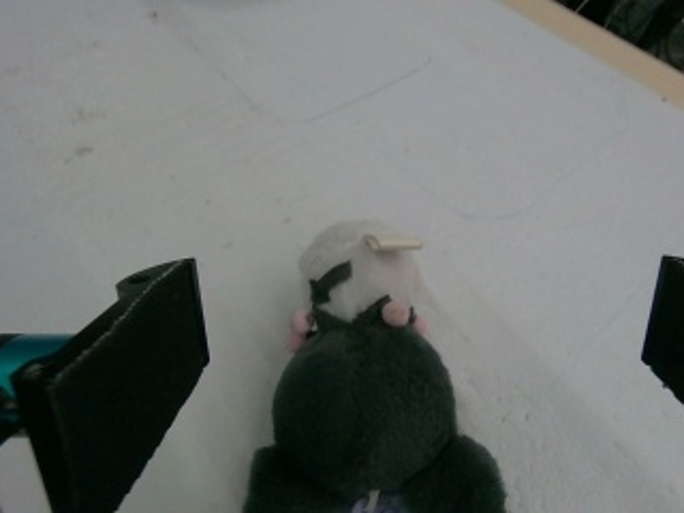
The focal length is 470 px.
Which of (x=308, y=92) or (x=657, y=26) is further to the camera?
(x=657, y=26)

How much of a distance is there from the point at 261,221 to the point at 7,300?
0.119 metres

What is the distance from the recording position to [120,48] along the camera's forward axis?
32.9 centimetres

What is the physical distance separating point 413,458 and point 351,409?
0.025m

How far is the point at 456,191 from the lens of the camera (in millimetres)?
263

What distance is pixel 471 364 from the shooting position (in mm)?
206

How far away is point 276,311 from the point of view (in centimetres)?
21.9

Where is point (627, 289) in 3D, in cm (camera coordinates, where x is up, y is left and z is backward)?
(-1.7, -14.7, -22.9)

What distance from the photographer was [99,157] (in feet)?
0.890

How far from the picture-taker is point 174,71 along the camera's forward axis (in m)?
0.316

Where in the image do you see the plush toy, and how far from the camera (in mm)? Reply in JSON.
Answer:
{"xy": [366, 394], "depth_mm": 144}

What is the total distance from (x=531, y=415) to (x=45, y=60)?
0.361m

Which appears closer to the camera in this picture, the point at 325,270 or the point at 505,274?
the point at 325,270

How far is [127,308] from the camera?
0.072m

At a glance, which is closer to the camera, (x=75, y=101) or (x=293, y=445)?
(x=293, y=445)

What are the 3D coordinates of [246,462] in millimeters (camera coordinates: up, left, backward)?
(-80, 36, -183)

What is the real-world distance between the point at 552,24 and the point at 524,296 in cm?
29.8

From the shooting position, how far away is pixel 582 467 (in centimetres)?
18.2
